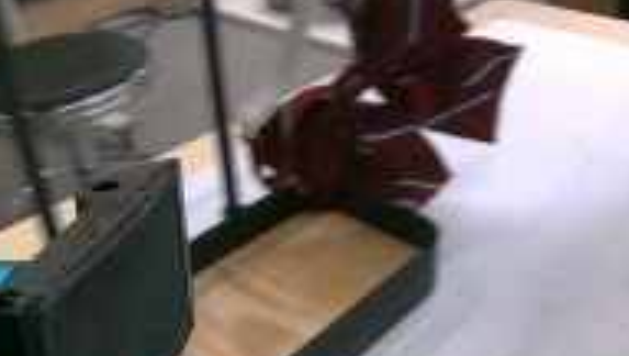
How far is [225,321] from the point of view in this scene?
33.8 centimetres

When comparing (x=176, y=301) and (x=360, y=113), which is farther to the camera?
(x=360, y=113)

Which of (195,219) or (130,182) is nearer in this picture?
(130,182)

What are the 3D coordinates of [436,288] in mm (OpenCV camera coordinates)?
(62, 56, 357)

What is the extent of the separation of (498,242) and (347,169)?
92 mm

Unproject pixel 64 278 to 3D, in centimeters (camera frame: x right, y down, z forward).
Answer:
(-2.3, 0.9, 7.0)

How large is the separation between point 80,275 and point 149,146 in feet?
6.260

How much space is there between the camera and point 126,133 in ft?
6.195

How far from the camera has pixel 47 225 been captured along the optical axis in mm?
305

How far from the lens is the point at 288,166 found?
0.375 m

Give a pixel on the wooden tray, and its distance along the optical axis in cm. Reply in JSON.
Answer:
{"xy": [265, 314], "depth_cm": 34.0}

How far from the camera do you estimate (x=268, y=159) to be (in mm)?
381

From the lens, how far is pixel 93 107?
3.954 feet

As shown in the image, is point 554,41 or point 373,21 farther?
point 554,41

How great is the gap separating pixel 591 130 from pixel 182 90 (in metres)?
1.854

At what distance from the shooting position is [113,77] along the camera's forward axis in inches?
48.20

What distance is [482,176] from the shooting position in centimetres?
44.3

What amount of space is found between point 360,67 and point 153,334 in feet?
0.931
